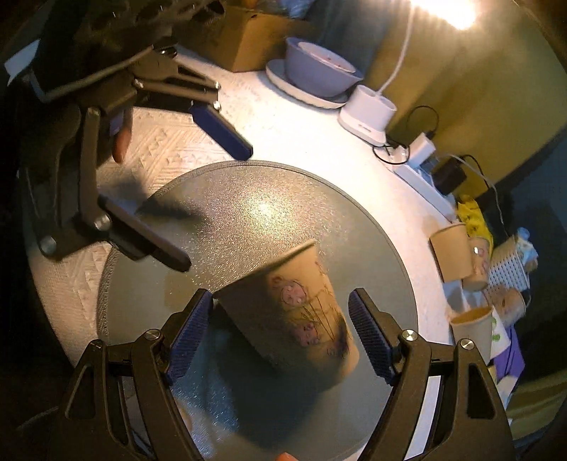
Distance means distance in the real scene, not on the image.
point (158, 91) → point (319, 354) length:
18.0 cm
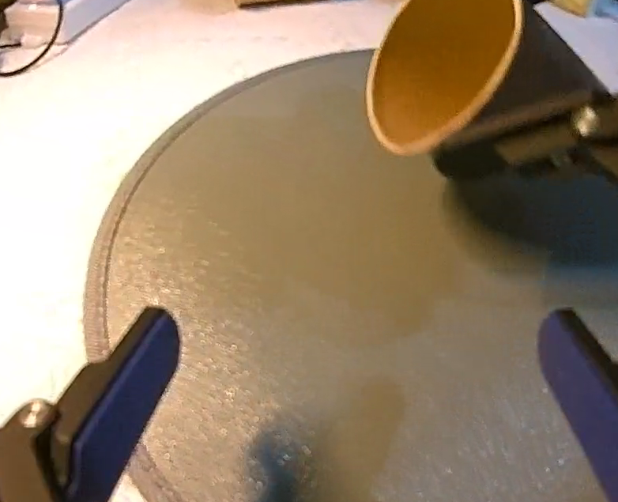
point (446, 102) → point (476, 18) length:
3.6 cm
